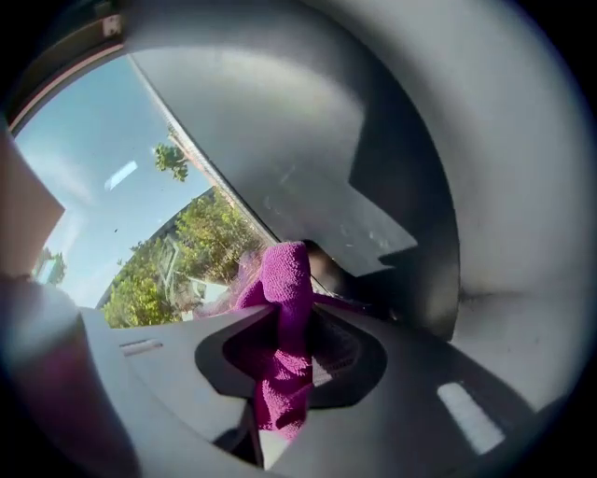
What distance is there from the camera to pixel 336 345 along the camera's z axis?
6.6cm

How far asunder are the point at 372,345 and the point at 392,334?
1.3 cm

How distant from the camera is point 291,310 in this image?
8.1 cm

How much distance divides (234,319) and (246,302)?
2.9 centimetres

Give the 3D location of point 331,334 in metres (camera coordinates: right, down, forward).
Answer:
(0.020, 0.057, 0.070)

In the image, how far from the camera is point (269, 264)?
3.68 inches

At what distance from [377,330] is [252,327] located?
2.54 inches

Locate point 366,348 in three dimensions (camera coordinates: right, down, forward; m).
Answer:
(0.031, 0.050, 0.049)

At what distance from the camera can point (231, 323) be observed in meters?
0.062

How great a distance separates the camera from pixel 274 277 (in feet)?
0.293

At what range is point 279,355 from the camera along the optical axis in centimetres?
8.5

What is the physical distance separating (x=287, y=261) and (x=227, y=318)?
0.049 metres

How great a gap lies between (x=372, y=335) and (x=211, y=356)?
70 millimetres

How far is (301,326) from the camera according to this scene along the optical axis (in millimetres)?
82

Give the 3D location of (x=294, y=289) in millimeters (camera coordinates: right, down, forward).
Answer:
(-1, 34, 84)

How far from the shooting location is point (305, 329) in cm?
8.3

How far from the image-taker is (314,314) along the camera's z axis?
82mm
